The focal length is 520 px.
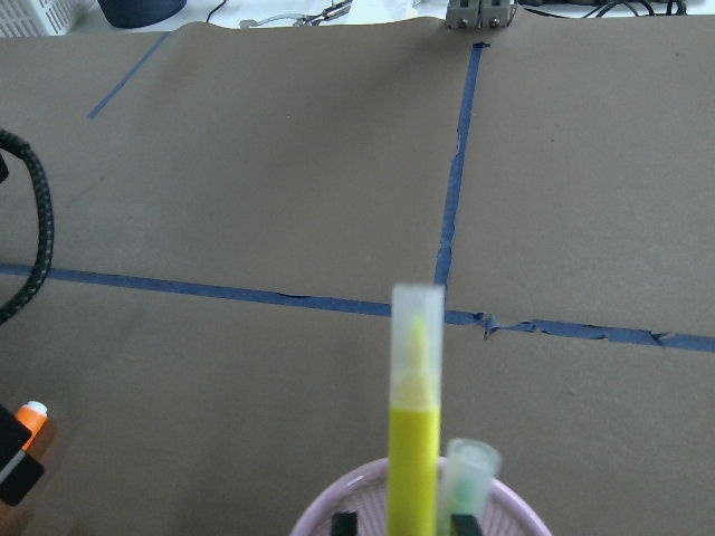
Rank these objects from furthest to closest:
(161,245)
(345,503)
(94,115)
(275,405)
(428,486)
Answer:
(94,115)
(161,245)
(275,405)
(345,503)
(428,486)

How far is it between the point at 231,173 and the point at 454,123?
0.203m

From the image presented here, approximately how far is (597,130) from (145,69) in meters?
0.502

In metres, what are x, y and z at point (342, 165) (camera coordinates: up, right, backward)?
(0.086, -0.014, -0.443)

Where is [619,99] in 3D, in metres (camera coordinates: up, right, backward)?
(0.145, 0.227, -0.449)

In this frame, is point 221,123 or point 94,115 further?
point 94,115

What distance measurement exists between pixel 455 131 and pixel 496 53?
0.136 meters

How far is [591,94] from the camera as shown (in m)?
0.460

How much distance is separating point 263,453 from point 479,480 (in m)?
0.159

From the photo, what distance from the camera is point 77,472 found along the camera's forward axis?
295mm

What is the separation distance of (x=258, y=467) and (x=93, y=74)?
55.5 centimetres

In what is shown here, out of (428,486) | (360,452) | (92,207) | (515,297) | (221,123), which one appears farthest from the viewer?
(221,123)

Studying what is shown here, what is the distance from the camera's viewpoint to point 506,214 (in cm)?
38.0

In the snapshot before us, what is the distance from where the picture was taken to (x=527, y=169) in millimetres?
408

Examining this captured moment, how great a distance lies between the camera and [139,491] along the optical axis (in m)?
0.283

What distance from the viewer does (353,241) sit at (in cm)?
38.4

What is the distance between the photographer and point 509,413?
28.3cm

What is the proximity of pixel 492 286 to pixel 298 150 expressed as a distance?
224 mm

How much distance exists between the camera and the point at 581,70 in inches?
19.13

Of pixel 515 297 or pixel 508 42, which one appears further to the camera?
pixel 508 42

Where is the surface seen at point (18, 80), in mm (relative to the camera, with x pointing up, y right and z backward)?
(233, -427, -645)

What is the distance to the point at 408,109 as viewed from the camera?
0.483m

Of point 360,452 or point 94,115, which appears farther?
point 94,115
